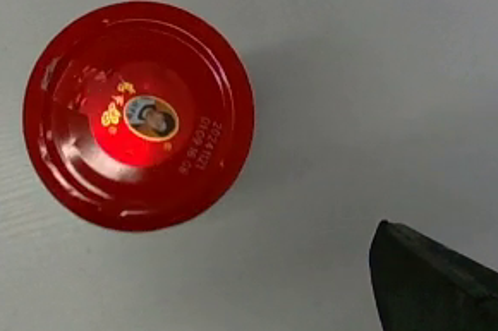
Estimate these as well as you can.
> Before I do anything, I need to know how wide the red-lidded jar is.
a) 4.5 centimeters b) 6.3 centimeters c) 9.0 centimeters d) 3.1 centimeters
b) 6.3 centimeters
> depth of the red-lidded jar
a) 18.8 centimeters b) 12.4 centimeters c) 28.4 centimeters d) 8.2 centimeters
a) 18.8 centimeters
